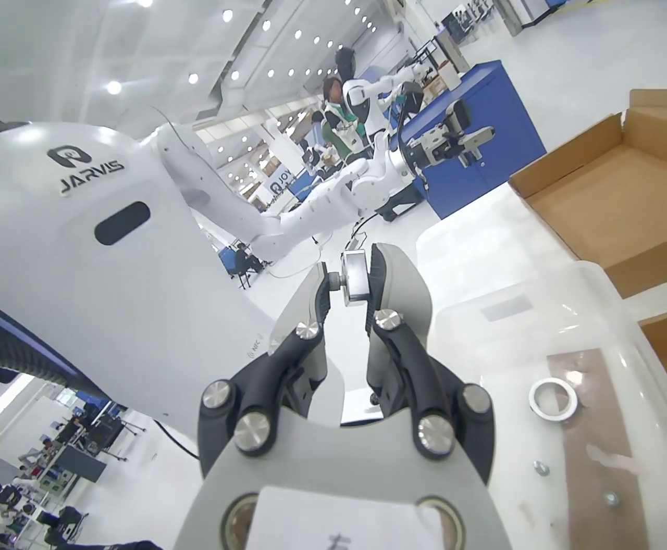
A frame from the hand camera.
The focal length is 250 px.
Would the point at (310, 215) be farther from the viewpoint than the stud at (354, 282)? Yes.
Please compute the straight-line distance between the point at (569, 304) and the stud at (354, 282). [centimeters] 33.9
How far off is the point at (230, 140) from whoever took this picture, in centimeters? 537.6
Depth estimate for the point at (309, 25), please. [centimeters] 493.2
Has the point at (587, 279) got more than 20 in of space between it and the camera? No.
